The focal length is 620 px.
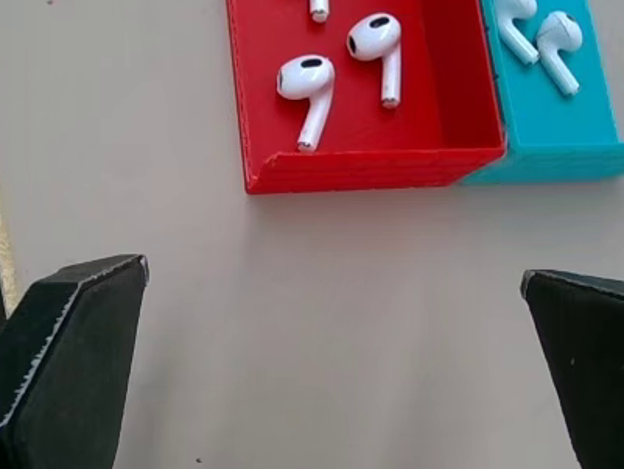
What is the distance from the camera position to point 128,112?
186 mm

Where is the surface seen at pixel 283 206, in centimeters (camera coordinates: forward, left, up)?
(19.2, 0.9, 0.9)

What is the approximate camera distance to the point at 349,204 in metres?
0.198

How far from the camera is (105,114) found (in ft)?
0.603

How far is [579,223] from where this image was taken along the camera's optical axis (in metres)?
0.221

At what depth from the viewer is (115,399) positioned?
0.085 meters

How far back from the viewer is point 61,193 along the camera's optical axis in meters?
0.175

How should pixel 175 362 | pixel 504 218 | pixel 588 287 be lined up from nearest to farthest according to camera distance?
1. pixel 588 287
2. pixel 175 362
3. pixel 504 218

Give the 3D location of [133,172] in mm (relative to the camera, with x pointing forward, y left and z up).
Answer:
(182, 53, 19)

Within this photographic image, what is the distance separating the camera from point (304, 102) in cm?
20.0

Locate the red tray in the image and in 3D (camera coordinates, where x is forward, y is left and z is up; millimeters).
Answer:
[241, 56], at (197, 22, 57)

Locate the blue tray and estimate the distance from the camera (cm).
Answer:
(592,120), 23.3 cm

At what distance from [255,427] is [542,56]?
0.168m

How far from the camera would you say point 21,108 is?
6.99 inches

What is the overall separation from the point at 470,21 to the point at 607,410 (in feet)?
0.488

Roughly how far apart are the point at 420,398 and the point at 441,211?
62mm

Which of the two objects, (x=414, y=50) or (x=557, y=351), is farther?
(x=414, y=50)

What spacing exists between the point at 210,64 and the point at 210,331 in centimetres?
8.5

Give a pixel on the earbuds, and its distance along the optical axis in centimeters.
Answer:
(312,95), 19.4 centimeters

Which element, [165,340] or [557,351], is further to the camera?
[165,340]
